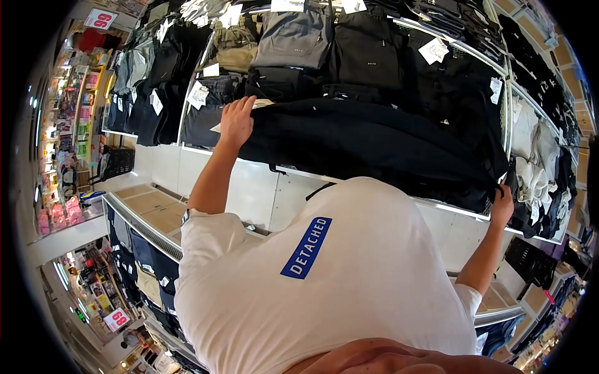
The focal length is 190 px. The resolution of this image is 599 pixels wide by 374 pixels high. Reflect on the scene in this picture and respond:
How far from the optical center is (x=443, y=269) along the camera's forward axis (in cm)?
26.5

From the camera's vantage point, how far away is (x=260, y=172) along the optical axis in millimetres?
1597

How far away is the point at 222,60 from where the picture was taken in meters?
0.69

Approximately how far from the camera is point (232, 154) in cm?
47.7

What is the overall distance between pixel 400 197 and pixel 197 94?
80.1 centimetres

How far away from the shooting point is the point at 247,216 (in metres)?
1.67

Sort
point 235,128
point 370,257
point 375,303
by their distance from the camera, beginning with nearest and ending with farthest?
point 375,303 → point 370,257 → point 235,128

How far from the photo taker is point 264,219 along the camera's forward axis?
5.204ft

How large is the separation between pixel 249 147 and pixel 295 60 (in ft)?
1.11

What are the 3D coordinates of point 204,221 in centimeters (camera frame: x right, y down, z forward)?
(-20.7, 7.5, 33.7)

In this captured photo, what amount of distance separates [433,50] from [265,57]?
64.7 cm

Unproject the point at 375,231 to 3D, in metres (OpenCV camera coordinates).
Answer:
(0.112, 0.079, 0.303)

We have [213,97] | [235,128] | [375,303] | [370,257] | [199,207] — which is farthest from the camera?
[213,97]

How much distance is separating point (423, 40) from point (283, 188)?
1.36 meters

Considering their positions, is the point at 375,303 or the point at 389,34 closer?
the point at 375,303

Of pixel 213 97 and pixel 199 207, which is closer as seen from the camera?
pixel 199 207

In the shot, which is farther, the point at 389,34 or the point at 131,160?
the point at 131,160

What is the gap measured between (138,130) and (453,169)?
147.1cm

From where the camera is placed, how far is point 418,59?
54.5cm

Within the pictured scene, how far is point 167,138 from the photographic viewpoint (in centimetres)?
72.3

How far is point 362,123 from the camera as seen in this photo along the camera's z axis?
0.56 meters

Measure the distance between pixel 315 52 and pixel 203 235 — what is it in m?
0.64

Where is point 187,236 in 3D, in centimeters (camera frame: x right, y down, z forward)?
(-23.9, 10.3, 31.6)
